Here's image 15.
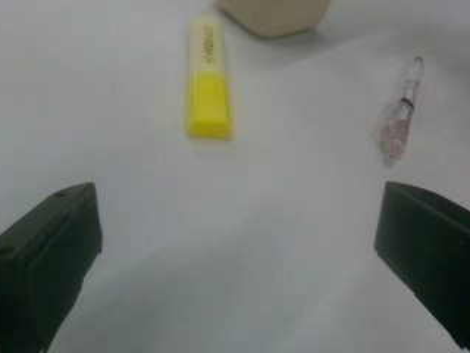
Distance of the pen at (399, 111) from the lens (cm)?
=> 22.4 cm
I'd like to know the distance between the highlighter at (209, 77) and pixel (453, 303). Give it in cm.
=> 16.1 cm
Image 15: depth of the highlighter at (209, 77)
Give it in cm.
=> 19.2 cm
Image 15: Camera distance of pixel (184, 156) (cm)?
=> 16.7 cm
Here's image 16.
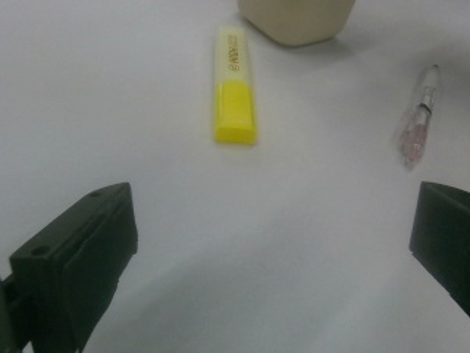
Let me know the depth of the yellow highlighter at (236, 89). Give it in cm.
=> 19.5 cm
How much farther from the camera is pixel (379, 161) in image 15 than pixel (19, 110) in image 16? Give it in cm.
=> 2.7 cm
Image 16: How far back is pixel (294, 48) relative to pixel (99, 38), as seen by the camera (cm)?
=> 3.9 cm
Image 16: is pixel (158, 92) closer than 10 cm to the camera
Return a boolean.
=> false
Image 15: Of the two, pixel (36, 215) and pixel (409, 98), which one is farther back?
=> pixel (409, 98)
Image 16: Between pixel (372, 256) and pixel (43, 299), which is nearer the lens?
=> pixel (43, 299)
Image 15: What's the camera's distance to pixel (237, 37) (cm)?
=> 25.6 cm
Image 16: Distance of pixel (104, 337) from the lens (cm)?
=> 11.4 cm
